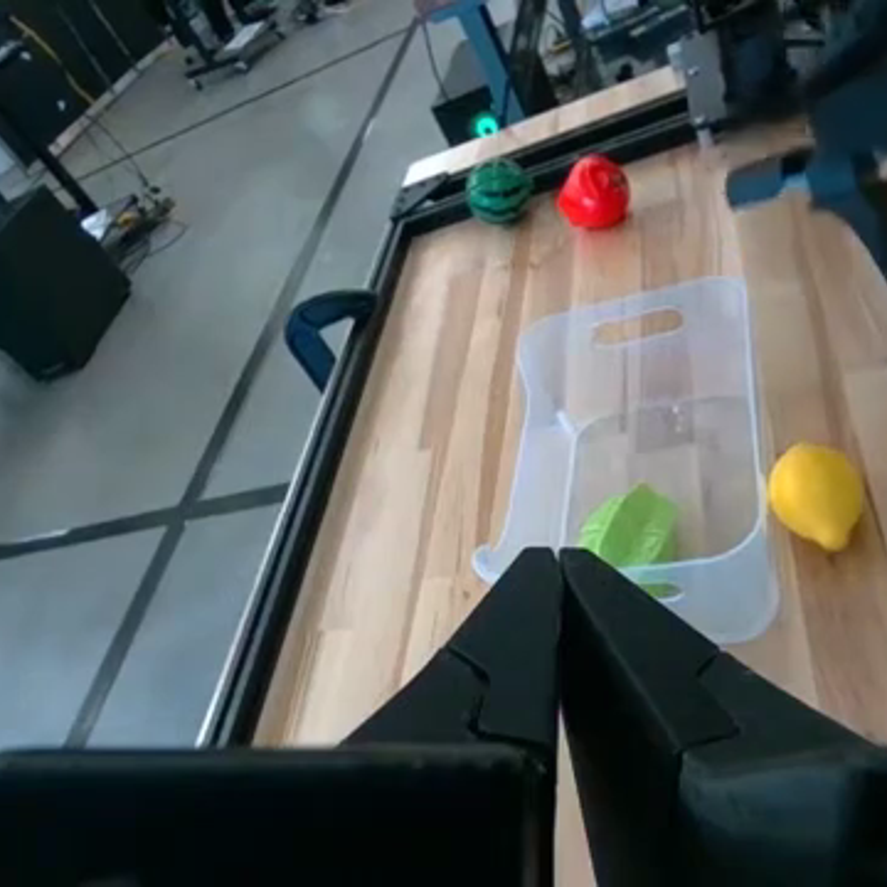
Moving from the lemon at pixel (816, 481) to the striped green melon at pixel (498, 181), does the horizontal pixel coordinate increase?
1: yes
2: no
2
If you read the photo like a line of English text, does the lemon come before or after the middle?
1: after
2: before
1
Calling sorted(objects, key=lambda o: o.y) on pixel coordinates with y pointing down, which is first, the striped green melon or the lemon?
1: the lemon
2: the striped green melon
2
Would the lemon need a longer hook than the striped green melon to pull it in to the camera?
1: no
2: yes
1
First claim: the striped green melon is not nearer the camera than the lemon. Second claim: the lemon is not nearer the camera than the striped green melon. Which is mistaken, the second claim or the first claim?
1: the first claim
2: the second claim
2
